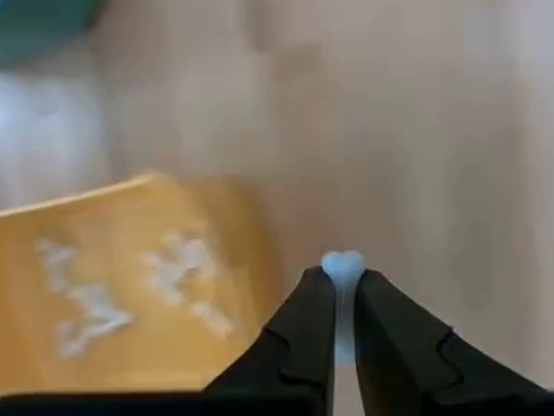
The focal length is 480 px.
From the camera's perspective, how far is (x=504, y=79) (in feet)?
0.710

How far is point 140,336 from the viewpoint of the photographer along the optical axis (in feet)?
0.988

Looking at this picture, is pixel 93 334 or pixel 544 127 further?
pixel 93 334

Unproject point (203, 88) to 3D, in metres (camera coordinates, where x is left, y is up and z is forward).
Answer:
(0.040, 0.064, 0.263)

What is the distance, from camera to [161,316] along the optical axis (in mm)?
294

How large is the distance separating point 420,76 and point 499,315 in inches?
4.92

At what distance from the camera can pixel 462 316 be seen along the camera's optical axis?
0.244 metres

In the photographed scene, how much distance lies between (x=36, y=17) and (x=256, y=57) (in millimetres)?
103

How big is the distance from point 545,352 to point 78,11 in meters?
0.293

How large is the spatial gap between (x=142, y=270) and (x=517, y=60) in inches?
9.08

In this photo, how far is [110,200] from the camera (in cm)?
28.9

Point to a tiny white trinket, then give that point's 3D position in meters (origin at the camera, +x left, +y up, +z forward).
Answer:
[340, 263], at (-0.014, -0.012, 0.106)

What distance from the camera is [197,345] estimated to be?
0.951 feet

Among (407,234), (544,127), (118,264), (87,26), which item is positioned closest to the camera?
(544,127)

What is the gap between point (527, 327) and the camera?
234 millimetres

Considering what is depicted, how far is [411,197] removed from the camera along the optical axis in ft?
0.786

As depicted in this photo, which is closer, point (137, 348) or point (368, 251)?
point (368, 251)

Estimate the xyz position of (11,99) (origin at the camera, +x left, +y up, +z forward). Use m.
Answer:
(0.163, 0.067, 0.303)
